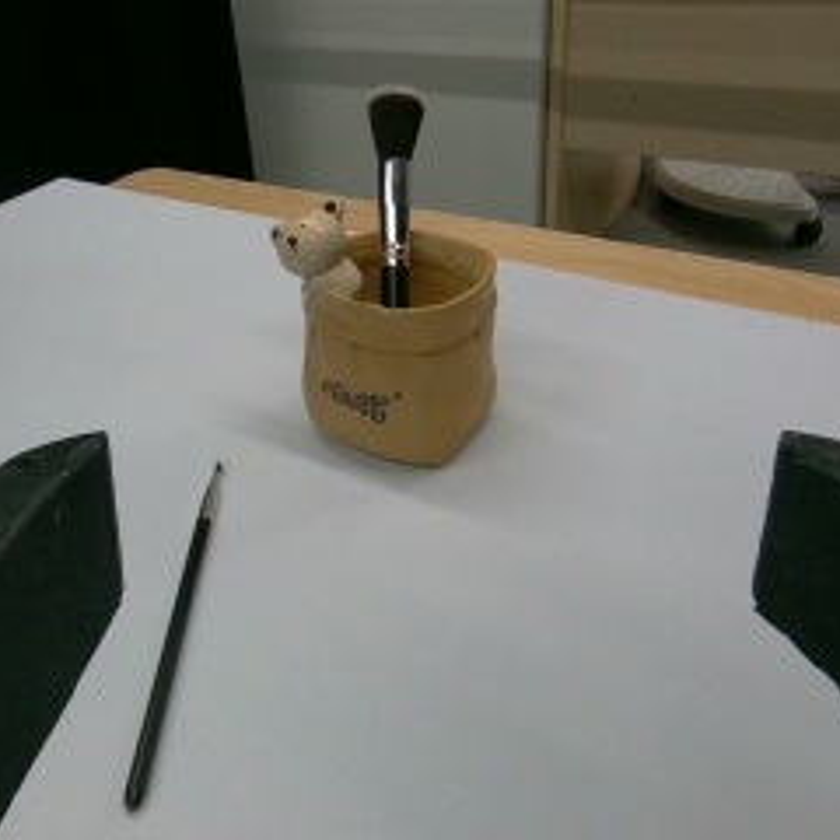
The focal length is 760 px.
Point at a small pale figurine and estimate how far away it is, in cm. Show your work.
Position in the image: (313, 236)
Edges: (282, 262), (343, 245)
Apparent span = √((343 - 282)² + (262 - 245)²) = 63 px
True span ≈ 2.4 cm
Distance = focal length · true span / apparent span = 760 · 2.4 / 63 = 29.0 cm
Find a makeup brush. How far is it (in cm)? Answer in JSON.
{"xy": [393, 110], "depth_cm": 31.4}
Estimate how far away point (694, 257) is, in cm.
49.1
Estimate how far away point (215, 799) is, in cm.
21.5
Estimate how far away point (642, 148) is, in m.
1.44
